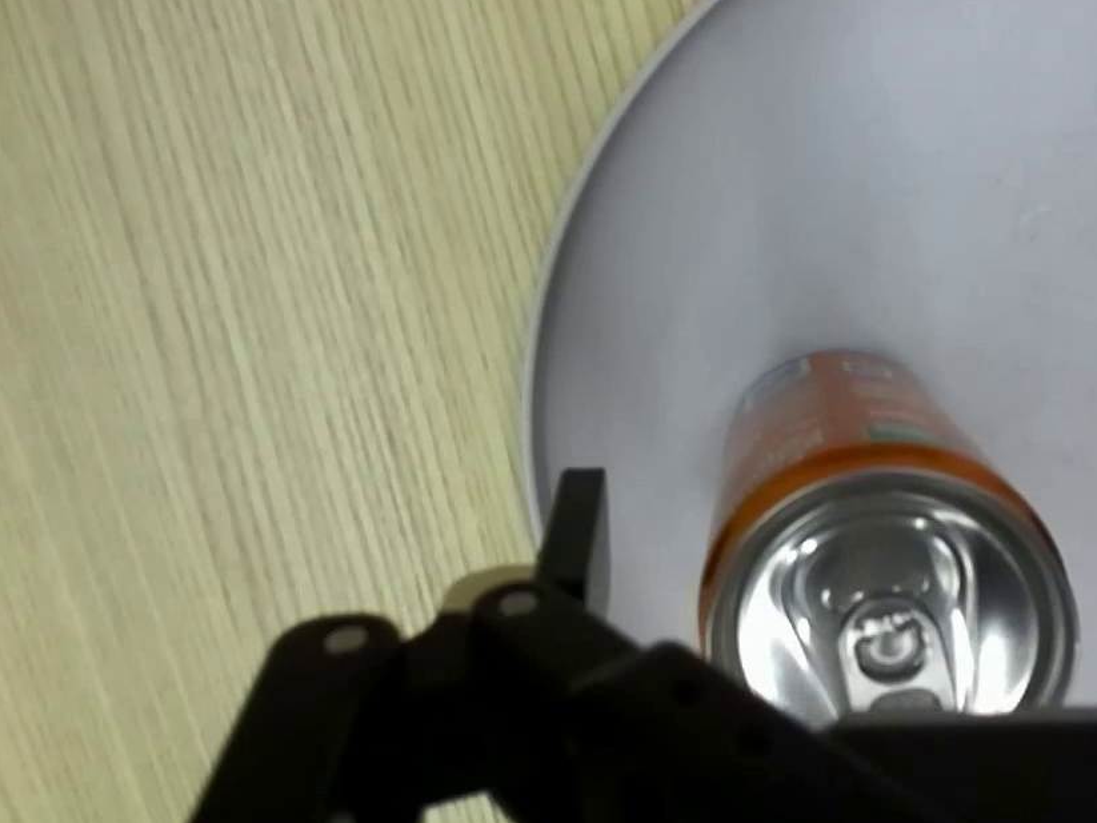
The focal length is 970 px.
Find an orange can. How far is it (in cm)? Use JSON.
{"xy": [888, 604], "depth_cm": 14.1}
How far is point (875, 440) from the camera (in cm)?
14.7
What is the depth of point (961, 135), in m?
0.229
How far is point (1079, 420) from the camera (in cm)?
24.0
